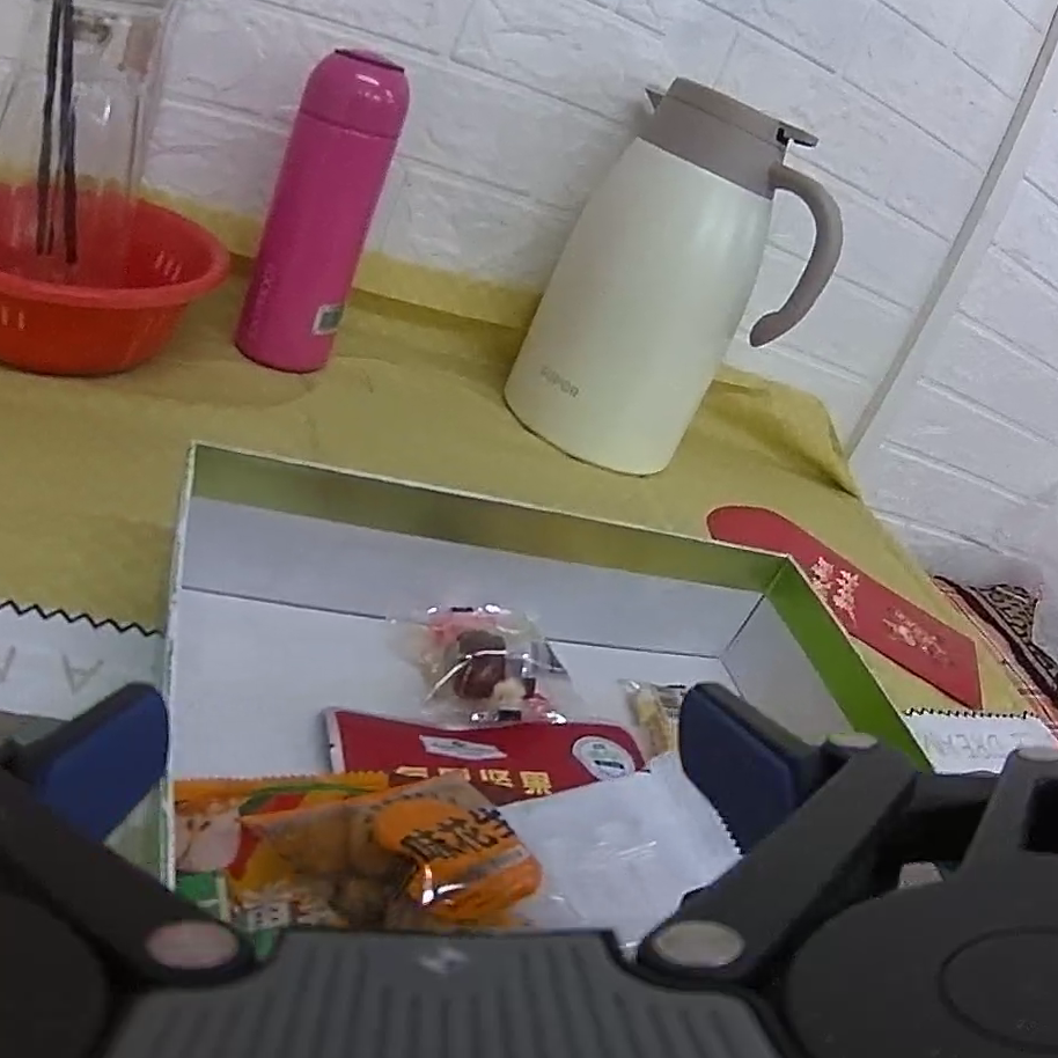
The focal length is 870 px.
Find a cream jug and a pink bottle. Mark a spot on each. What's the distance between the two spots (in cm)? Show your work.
Cream jug: at (638, 317), depth ≈ 53.3 cm
Pink bottle: at (354, 103), depth ≈ 45.4 cm
Difference in the image plane ≈ 20.5 cm
Depth difference = 53.3 − 45.4 = 7.9 cm
Straight-line distance = √(difference in the image plane² + depth difference²) = √(20.5² + 7.9²) = 22.0 cm
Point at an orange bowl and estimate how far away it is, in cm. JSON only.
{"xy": [27, 322], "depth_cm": 39.5}
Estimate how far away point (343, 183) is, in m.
0.479
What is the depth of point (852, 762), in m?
0.092
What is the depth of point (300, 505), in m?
0.319
